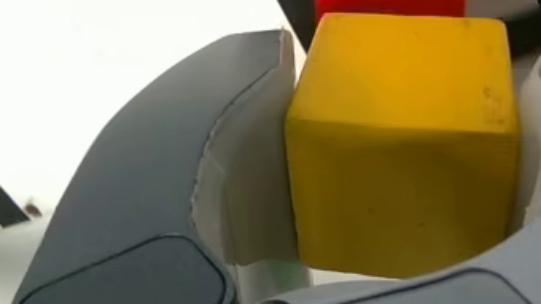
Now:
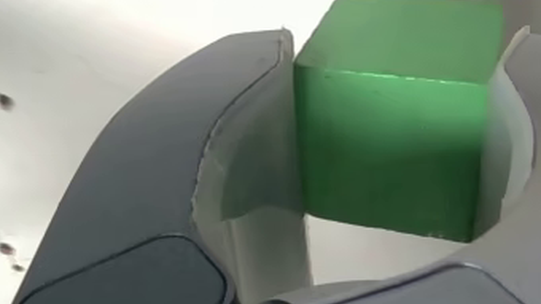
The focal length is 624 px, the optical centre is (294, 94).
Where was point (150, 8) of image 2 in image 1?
hidden
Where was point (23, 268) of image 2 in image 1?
out of view
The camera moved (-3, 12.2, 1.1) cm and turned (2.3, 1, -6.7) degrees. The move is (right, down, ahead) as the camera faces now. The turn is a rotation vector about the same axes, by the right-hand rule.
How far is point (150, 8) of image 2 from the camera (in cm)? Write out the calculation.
Match in image 1: hidden, so can't triangulate
Estimated depth ≈ 28.8 cm
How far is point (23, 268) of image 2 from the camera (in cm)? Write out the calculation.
Match in image 1: out of view, so can't triangulate
Estimated depth ≈ 40.4 cm
